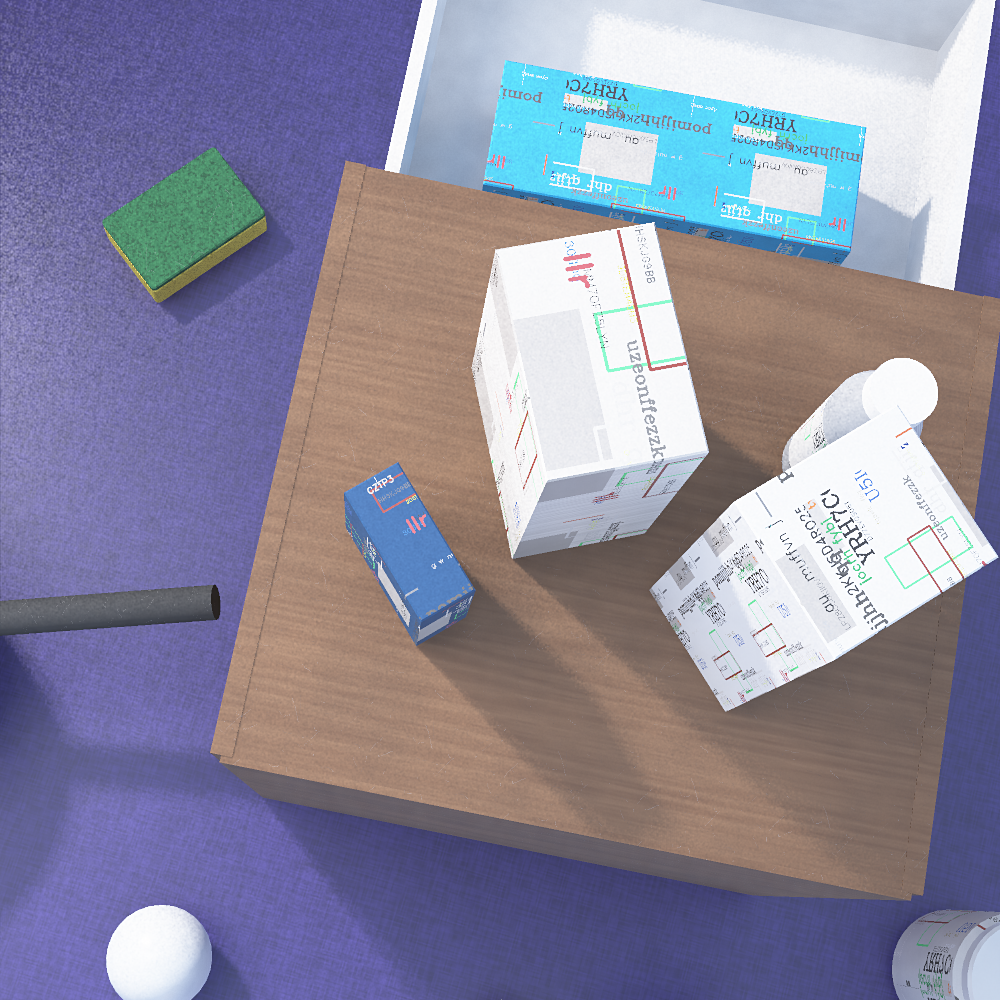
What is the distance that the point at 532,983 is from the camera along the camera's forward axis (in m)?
1.18

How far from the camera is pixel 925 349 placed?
3.005ft

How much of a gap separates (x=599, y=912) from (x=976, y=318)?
496 mm

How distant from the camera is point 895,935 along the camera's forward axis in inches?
47.42

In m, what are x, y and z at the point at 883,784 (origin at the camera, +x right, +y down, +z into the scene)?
(0.188, 0.140, 0.866)

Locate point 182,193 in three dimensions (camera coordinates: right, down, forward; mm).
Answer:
(-224, -216, 1245)

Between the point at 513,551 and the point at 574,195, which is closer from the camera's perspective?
the point at 513,551

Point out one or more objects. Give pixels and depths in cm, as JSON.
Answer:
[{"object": "ball", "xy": [159, 955], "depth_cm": 110.3}]

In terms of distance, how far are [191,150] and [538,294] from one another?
2.084ft

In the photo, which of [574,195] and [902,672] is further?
[574,195]

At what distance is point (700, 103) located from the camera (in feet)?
3.21

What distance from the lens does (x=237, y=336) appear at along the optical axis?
126.0 centimetres

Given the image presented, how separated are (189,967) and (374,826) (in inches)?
6.18

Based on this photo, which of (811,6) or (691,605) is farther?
(811,6)

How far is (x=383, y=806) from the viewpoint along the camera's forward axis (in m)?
0.97

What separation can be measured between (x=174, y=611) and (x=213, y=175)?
34.5cm

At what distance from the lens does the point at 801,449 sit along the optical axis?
0.86 m

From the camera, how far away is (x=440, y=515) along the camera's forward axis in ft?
2.88
